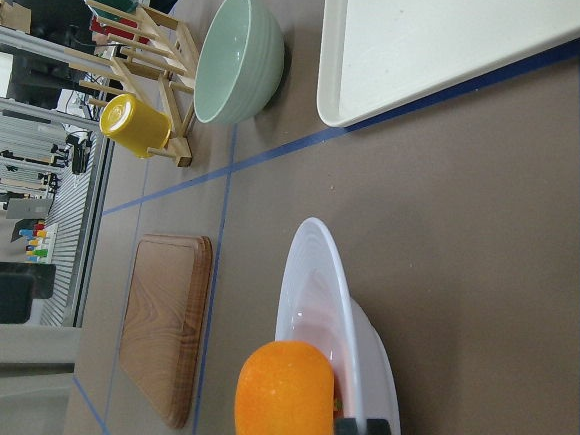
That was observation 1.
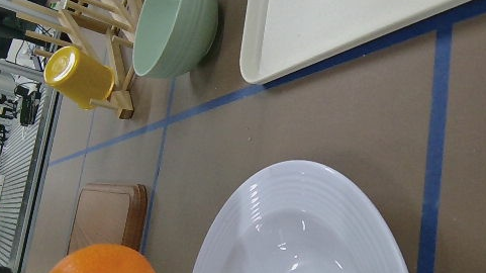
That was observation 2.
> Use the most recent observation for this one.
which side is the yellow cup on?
left
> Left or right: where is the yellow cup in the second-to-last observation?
left
